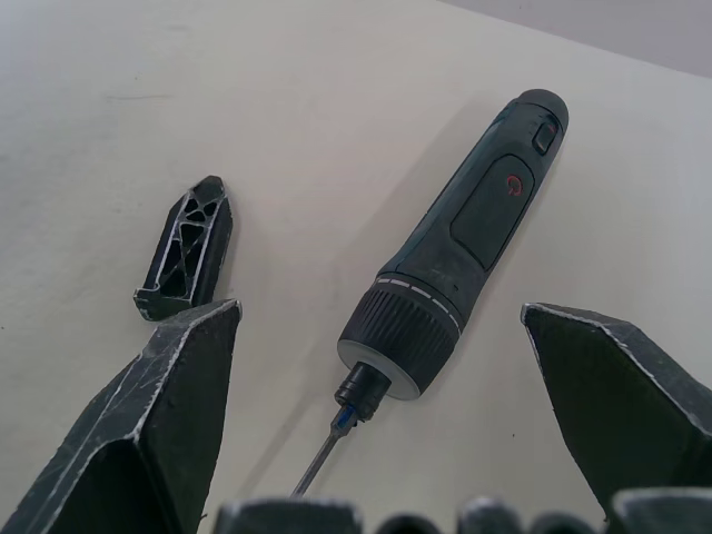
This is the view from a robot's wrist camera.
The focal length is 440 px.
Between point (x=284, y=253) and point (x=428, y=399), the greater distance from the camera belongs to point (x=284, y=253).
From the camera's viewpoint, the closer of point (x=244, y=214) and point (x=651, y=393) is point (x=651, y=393).
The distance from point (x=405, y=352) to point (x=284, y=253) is 7.4 cm.
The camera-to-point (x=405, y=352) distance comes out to 13.8 cm.
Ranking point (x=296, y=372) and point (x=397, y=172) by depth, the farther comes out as point (x=397, y=172).
